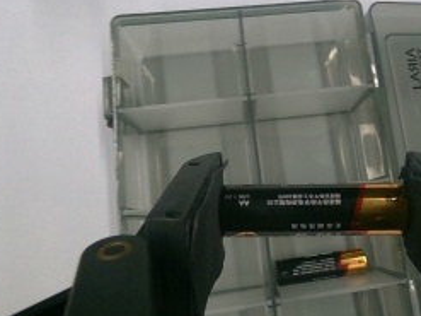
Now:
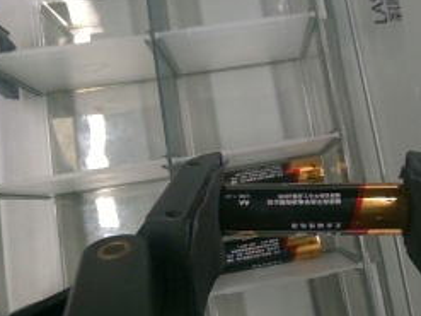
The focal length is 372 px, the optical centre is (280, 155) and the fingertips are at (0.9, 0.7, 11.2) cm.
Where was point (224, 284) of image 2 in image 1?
[289, 294]
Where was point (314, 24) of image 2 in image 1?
[370, 92]
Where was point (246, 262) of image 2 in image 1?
[308, 275]
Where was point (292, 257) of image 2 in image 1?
[344, 272]
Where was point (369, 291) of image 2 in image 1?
[410, 302]
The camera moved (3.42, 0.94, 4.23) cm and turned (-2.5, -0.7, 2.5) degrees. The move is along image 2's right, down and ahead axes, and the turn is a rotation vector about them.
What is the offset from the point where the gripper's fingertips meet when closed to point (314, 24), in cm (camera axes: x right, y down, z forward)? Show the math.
In image 1: (370, 92)
Lens distortion: small
With the camera's turn undone = (370, 92) rotated by (2.5, 0.7, -2.5) degrees = (372, 71)
Shift in x = 372 - 314 = 58 px
Pixels from centre = 372 - 280 = 92 px
Depth = (focal length · move right - pixels from centre · move ahead) / shift = (372 · 3.42 - 92 · 4.23) / 58 = (1272.24 - 389.16) / 58 = 883.08 / 58 = 15.2 cm
Right of the camera = (x - centre x) · depth / focal length = (314 - 280) · 15.2 / 372 = 1.4 cm
Down from the camera = (y - centre y) · depth / focal length = (24 - 155) · 15.2 / 372 = -5.4 cm
From the fingertips = (right, down, depth) - fingertips = (1.4, -5.4, 15.2) - (0.9, 0.7, 11.2) = (0.5, -6.1, 4.0) cm
Between the fingers? no
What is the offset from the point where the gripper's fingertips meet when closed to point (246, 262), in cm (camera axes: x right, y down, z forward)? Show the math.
In image 1: (308, 275)
Lens distortion: small
With the camera's turn undone = (308, 275) rotated by (2.5, 0.7, -2.5) degrees = (317, 256)
Shift in x = 317 - 246 = 71 px
Pixels from centre = 317 - 280 = 37 px
Depth = (focal length · move right - pixels from centre · move ahead) / shift = (372 · 3.42 - 37 · 4.23) / 71 = (1272.24 - 156.51) / 71 = 1115.73 / 71 = 15.7 cm
Right of the camera = (x - centre x) · depth / focal length = (246 - 280) · 15.7 / 372 = -1.4 cm
Down from the camera = (y - centre y) · depth / focal length = (262 - 155) · 15.7 / 372 = 4.5 cm
From the fingertips = (right, down, depth) - fingertips = (-1.4, 4.5, 15.7) - (0.9, 0.7, 11.2) = (-2.3, 3.8, 4.5) cm
Between the fingers? no
